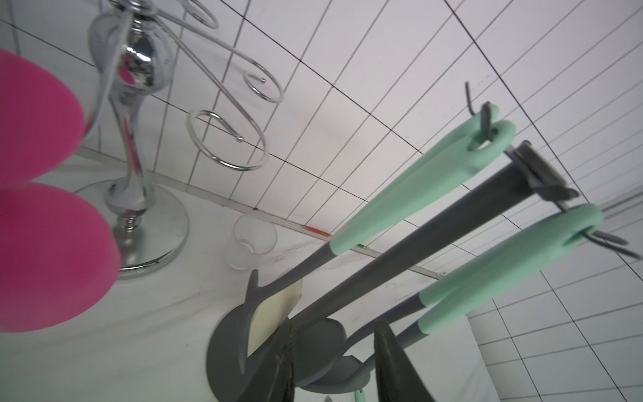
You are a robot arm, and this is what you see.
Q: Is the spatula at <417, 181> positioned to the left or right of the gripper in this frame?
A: right
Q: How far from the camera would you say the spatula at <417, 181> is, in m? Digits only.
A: 0.120
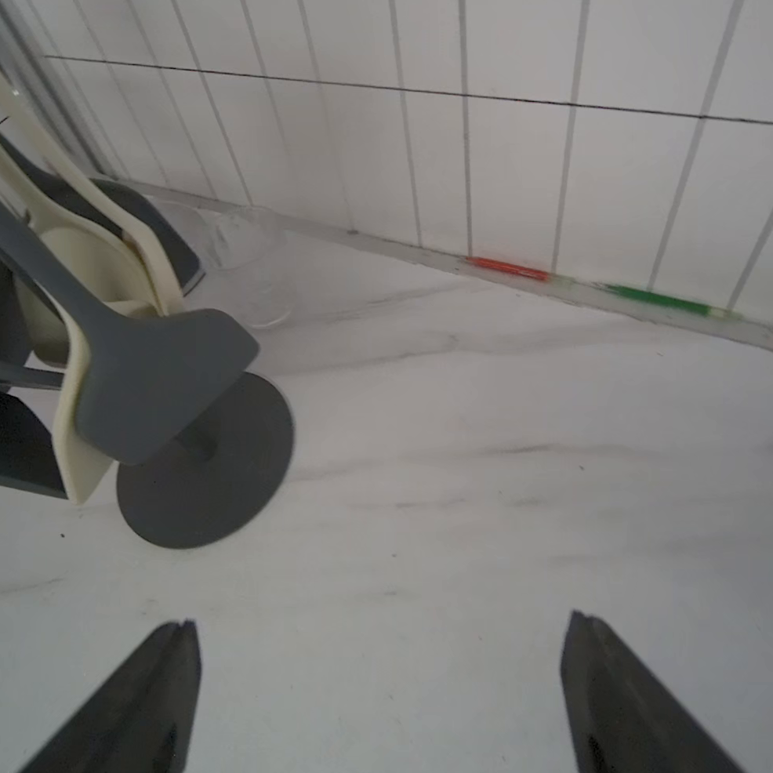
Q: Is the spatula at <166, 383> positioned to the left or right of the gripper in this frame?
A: left
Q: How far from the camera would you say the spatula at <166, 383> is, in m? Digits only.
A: 0.261
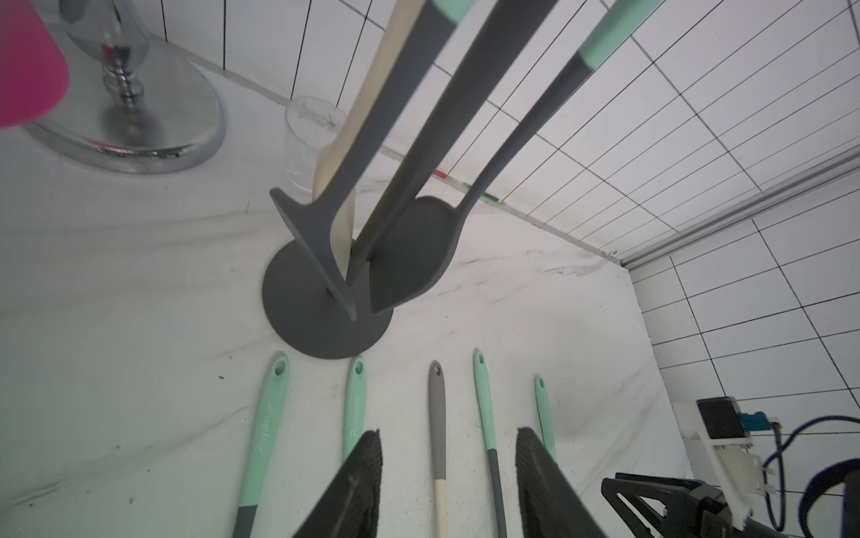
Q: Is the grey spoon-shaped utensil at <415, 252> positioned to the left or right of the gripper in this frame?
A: left
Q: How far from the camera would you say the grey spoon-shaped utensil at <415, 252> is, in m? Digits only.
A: 0.233
